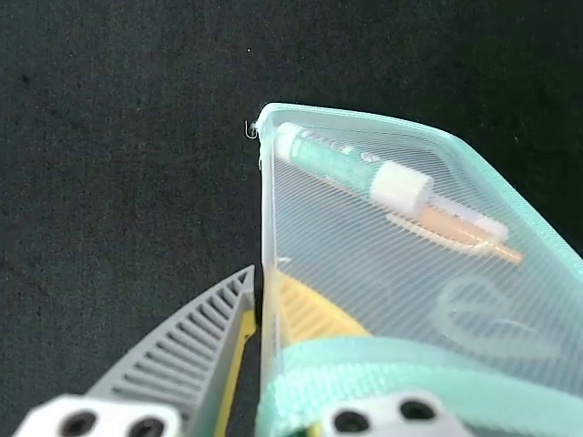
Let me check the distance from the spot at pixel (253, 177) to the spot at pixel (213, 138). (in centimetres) About 3.3 cm
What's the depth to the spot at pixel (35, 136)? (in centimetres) About 24.6 cm
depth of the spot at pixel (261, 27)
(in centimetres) About 24.0 cm
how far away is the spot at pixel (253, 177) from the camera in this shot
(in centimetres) About 25.1 cm
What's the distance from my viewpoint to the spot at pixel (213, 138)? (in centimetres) About 24.7 cm
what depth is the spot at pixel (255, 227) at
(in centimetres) About 25.5 cm
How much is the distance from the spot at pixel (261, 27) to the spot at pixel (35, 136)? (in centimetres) About 14.7 cm
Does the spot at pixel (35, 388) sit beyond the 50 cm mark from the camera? No
